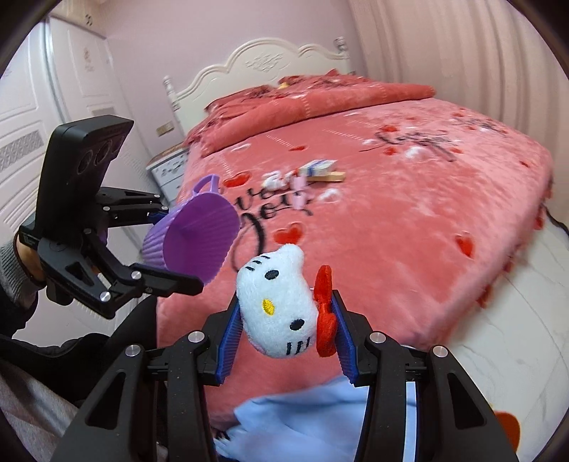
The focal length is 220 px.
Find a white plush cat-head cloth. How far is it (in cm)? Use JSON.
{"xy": [279, 311], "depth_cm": 9.7}
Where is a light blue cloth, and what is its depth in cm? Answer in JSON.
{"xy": [315, 424], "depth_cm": 16.0}
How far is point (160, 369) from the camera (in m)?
0.062
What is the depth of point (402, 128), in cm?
65.9
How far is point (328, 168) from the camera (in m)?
0.438
